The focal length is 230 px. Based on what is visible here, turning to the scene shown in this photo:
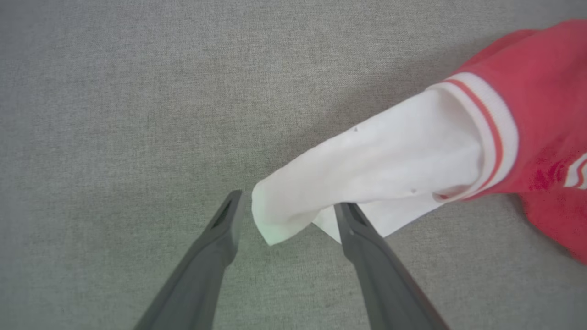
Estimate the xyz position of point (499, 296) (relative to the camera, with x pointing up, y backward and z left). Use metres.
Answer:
(-0.096, -0.149, -0.145)

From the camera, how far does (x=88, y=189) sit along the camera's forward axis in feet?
0.476

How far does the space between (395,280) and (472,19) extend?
0.237 meters

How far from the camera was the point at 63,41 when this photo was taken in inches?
6.74

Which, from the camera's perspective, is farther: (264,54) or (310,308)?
(264,54)

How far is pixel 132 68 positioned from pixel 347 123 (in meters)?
0.165

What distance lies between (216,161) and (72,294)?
0.123 meters

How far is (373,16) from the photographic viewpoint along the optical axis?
0.183 metres

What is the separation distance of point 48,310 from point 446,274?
10.25 inches

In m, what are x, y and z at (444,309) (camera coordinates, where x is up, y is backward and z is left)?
(-0.100, -0.145, -0.101)

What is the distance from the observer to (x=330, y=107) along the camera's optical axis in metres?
0.162

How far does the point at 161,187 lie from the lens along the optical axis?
14.6 cm

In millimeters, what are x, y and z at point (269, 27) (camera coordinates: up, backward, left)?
(104, -177, 18)

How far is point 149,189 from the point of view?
0.478 feet

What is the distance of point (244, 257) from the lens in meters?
0.139

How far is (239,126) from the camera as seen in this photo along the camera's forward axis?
6.16 inches

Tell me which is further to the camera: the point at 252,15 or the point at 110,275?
the point at 252,15

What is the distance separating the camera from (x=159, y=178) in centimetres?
14.7

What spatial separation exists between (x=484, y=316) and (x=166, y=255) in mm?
216

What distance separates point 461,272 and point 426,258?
0.028 m

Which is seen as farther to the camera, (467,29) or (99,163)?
(467,29)
